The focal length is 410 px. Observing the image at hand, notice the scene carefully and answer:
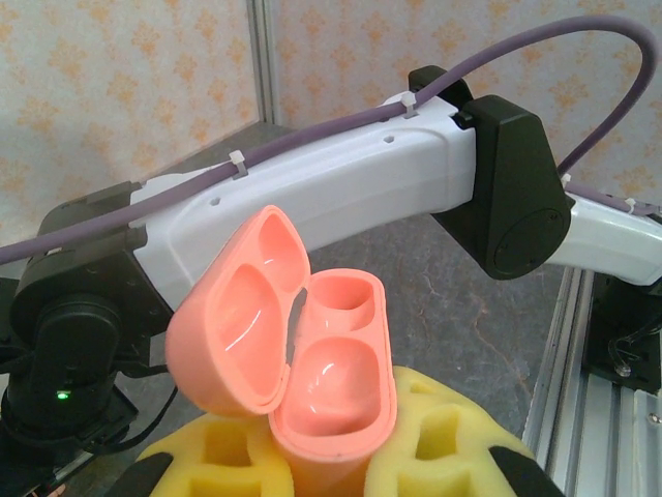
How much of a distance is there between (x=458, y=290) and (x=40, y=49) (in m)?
0.661

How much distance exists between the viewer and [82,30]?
1.960ft

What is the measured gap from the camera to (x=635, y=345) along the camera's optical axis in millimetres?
450

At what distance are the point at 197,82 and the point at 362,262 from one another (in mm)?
520

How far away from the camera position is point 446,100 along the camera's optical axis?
248 mm

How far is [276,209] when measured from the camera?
0.323 ft

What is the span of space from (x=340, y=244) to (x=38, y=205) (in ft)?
1.543

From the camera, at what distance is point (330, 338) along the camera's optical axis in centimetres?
8.1

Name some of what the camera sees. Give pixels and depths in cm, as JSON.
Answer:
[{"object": "lid", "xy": [244, 321], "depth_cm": 7.2}, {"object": "coral charging case", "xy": [331, 373], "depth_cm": 7.8}]

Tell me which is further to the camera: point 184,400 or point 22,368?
point 184,400

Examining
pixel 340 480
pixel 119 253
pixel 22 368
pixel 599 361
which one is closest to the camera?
pixel 340 480

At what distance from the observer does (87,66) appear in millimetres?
619

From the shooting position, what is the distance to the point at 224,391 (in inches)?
2.14

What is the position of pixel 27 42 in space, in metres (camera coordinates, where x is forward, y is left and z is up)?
(0.546, 0.404, 0.279)

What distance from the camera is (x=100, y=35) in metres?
0.622

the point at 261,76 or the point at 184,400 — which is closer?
the point at 184,400

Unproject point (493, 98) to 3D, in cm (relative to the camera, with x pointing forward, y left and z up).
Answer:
(21.0, -8.7, 7.8)

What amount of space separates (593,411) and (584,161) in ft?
1.548
